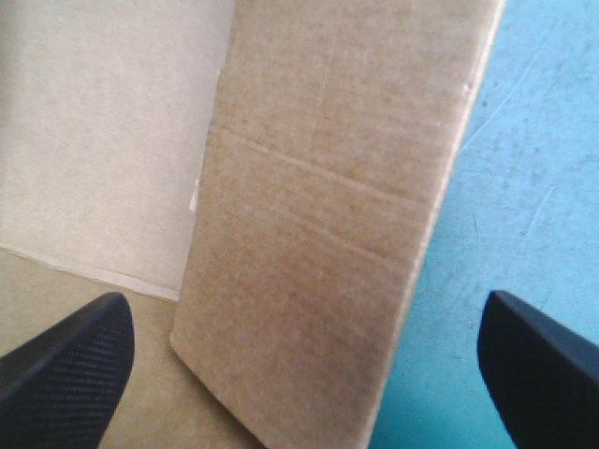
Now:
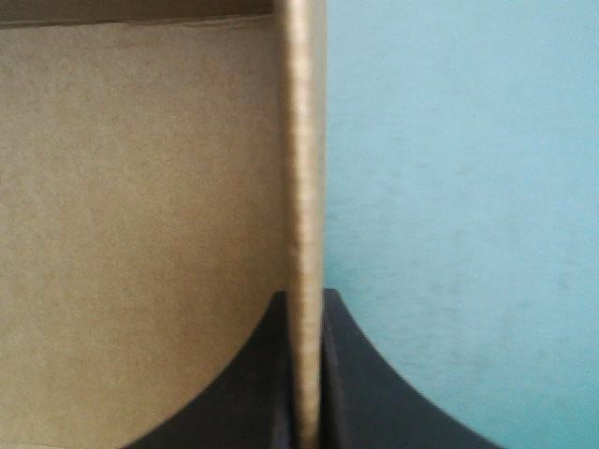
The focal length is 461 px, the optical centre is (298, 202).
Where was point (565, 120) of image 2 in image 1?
out of view
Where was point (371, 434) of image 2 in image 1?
on the gripper
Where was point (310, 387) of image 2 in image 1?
moved
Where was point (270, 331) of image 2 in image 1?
on the gripper
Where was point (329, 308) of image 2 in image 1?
on the gripper
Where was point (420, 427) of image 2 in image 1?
on the gripper
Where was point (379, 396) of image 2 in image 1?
on the gripper
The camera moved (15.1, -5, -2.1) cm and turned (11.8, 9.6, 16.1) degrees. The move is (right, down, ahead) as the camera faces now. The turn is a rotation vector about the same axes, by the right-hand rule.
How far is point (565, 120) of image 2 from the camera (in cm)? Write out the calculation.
Match in image 1: out of view, so can't triangulate
Depth by eye ≈ 26.0 cm
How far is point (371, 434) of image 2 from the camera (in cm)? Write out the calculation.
Match in image 1: it moves with the camera, so can't triangulate
Depth by eye ≈ 6.2 cm
